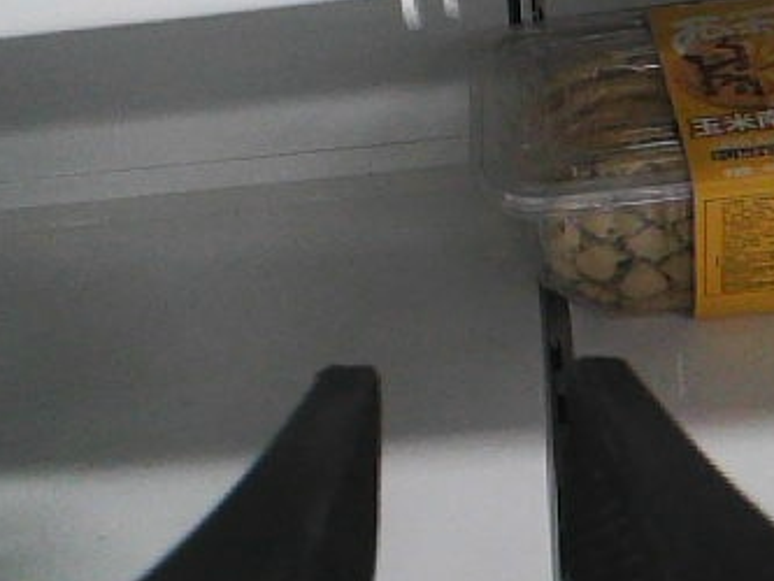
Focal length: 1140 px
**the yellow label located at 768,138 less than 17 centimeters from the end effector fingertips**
nope

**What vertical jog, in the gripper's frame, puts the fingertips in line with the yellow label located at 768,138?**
down 8.2 centimeters

